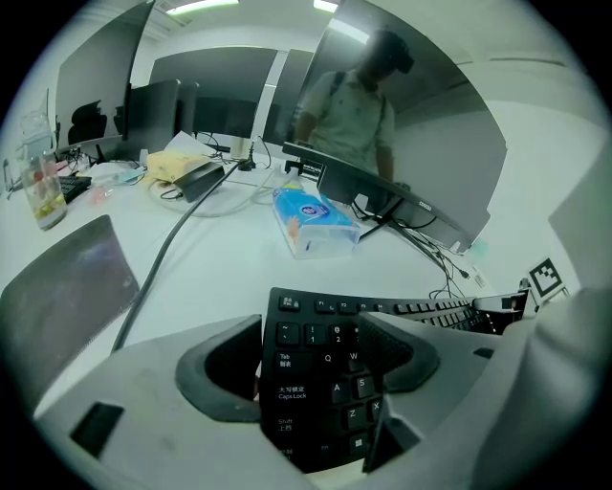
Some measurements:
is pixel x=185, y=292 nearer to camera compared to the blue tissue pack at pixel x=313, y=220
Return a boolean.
True

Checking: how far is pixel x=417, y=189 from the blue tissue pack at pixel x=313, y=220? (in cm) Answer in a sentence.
The blue tissue pack at pixel x=313, y=220 lies at a distance from pixel x=417, y=189 of about 23.3 cm.

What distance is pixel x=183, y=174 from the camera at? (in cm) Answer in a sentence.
From the viewpoint of this photo, pixel x=183, y=174 is 21.1 cm away.

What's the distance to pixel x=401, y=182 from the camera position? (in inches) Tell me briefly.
The z-distance from the camera to pixel x=401, y=182 is 8.8 in.

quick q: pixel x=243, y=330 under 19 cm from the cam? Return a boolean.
True

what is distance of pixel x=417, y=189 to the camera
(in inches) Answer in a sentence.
The estimated depth of pixel x=417, y=189 from the camera is 9.2 in.

